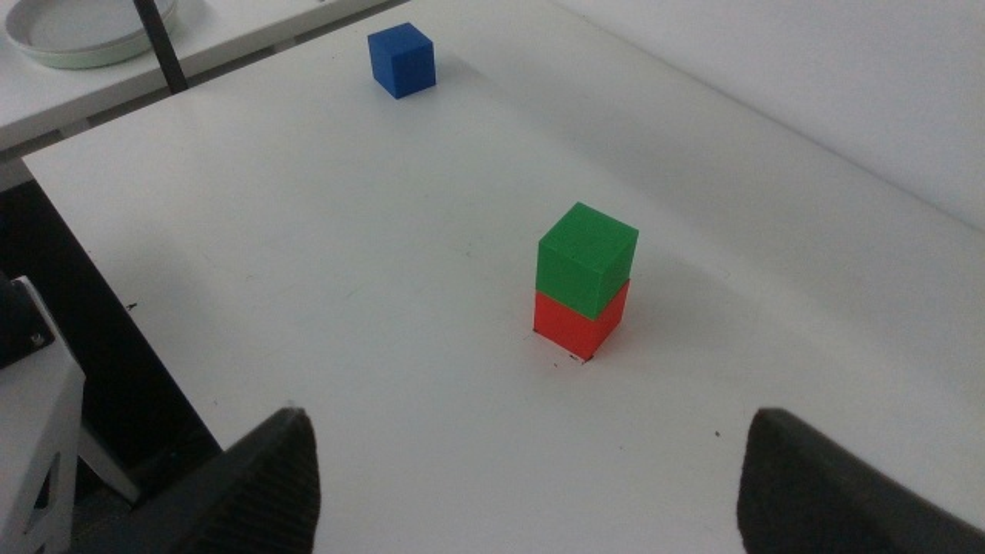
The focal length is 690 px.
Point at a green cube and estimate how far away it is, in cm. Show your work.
Location: (587, 248)
Endpoints: (561, 304), (605, 216)
Size in the image = sqrt((605 - 561)**2 + (304 - 216)**2) = 98 px
True size ~ 6.8 cm
Distance = focal length * true size / size in the image = 690 * 6.8 / 98 = 47.9 cm
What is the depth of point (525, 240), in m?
0.603
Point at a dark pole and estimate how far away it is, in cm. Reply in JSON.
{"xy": [156, 23], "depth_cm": 69.4}
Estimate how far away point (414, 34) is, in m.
0.717
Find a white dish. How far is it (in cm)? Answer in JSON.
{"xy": [80, 33], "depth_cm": 79.8}
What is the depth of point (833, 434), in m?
0.483
